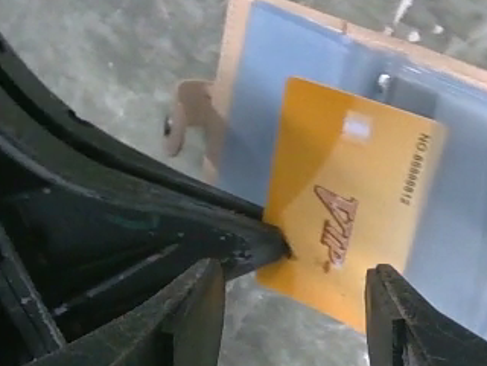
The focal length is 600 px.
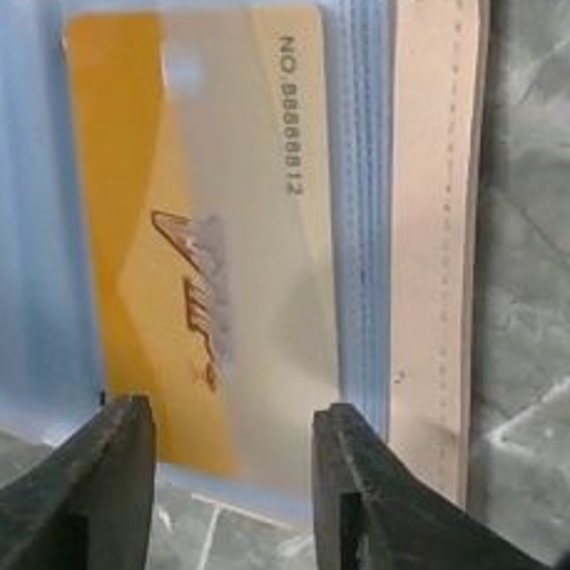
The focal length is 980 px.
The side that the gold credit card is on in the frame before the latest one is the right.
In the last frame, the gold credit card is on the left.
